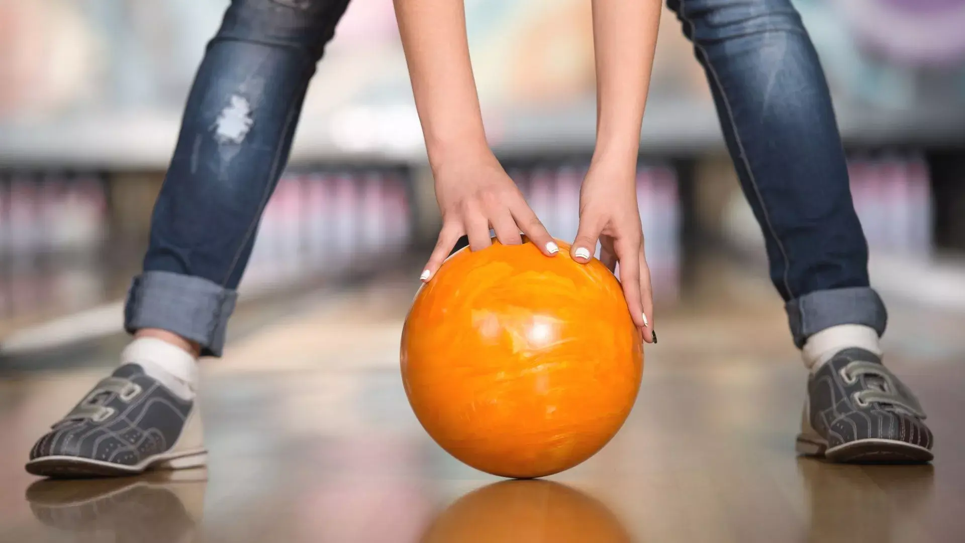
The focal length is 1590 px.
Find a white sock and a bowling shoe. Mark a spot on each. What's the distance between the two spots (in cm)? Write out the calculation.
White sock: pixel (838, 343), depth ≈ 168.0 cm
Bowling shoe: pixel (122, 432), depth ≈ 156.7 cm
Difference across the image ≈ 73.3 cm
Depth difference = 168.0 - 156.7 = 11.3 cm
Distance = √(difference across the image² + depth difference²) = √(73.3² + 11.3²) = 74.2 cm
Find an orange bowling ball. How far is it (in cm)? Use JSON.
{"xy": [520, 358], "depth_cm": 141.1}
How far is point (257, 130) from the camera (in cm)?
175.3
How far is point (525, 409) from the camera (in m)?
1.415
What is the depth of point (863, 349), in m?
1.672
